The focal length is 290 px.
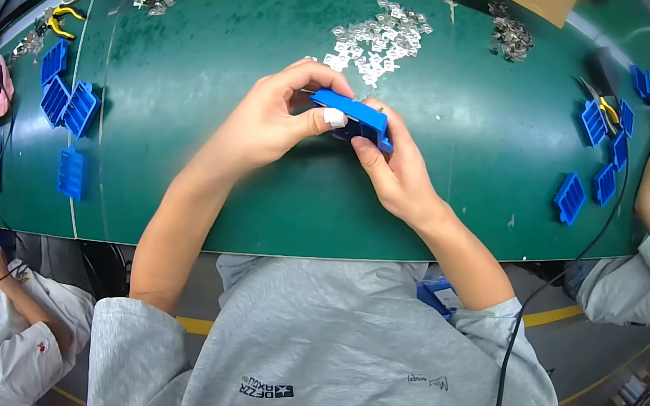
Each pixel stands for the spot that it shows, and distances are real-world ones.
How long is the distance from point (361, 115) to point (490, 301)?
0.294 metres

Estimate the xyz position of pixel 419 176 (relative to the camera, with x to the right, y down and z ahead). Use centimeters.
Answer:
(8.8, -2.6, 25.7)

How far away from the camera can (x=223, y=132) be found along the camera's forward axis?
0.756 feet

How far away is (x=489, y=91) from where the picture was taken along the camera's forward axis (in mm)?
330

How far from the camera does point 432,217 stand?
0.912 ft

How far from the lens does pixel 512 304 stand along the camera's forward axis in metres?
0.312

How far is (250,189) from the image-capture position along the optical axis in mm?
337

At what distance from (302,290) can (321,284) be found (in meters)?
0.043

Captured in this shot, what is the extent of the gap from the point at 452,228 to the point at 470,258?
0.049 meters

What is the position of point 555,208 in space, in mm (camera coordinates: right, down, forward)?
(365, 1, 344)

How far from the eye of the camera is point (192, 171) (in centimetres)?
23.9

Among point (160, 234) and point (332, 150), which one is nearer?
point (160, 234)

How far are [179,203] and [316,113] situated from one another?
0.503ft

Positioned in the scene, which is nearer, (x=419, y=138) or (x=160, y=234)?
(x=160, y=234)

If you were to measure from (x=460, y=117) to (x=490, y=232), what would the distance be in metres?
0.167

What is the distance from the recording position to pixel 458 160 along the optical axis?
33.9 centimetres

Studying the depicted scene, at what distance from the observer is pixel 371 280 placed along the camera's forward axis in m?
0.464

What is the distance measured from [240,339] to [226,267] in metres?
0.253

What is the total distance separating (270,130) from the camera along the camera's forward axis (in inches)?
8.86

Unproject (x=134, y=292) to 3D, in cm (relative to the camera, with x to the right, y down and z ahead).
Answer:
(-24.2, 11.0, 29.0)
